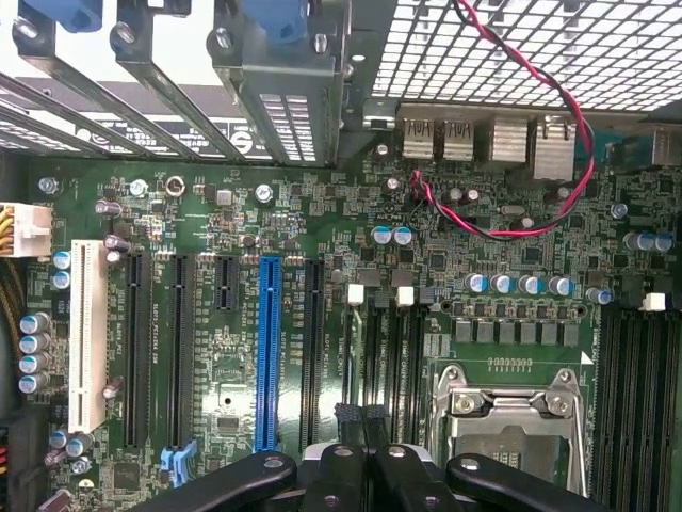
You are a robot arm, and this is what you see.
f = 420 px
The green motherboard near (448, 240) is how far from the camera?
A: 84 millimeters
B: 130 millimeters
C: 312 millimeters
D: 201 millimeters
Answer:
D: 201 millimeters
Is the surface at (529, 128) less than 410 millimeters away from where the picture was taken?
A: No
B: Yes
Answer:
B: Yes
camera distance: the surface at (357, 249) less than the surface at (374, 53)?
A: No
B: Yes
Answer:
A: No
